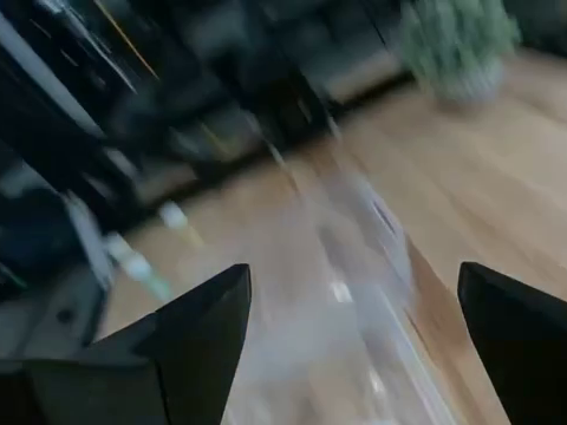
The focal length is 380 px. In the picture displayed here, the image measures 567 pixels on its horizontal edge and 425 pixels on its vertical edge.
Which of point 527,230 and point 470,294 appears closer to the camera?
point 470,294

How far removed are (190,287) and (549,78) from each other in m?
0.546

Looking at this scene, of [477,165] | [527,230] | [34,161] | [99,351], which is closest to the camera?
[99,351]

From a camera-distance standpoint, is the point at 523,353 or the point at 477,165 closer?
the point at 523,353

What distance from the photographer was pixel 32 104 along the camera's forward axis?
57.0cm

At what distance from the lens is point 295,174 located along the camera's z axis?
58.7 cm

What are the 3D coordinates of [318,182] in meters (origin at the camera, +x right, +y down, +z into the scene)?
(0.051, -0.043, 0.543)

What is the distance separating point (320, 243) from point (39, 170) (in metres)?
0.443

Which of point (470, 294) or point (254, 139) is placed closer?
point (470, 294)

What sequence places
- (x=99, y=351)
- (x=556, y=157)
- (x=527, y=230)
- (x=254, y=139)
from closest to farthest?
(x=99, y=351), (x=527, y=230), (x=556, y=157), (x=254, y=139)

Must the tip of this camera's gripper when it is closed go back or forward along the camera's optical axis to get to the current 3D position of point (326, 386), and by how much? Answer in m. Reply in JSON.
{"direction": "forward", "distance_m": 0.208}

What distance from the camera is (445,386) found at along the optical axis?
0.885 feet

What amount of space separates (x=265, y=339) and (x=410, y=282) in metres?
0.152

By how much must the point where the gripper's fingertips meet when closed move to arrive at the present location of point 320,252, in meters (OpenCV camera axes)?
(0.022, 0.027, 0.329)

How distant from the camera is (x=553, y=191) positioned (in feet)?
1.131

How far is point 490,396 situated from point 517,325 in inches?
8.97

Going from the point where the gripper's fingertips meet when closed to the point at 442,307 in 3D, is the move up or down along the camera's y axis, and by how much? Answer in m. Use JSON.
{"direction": "down", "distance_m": 0.063}

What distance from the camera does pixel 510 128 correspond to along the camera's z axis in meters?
0.438

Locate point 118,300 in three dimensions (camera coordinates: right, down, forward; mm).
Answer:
(-226, 122, 555)

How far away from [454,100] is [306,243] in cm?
29.6

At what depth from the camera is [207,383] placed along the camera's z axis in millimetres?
79

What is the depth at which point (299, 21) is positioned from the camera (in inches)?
36.79

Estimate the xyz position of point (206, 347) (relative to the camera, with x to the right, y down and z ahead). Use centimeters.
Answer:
(-1.5, 2.7, 7.7)

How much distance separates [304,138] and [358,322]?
1.241 ft

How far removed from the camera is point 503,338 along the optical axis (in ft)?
0.257

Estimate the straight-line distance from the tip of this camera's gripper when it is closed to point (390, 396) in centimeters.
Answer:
22.3

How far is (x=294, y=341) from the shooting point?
0.363 metres
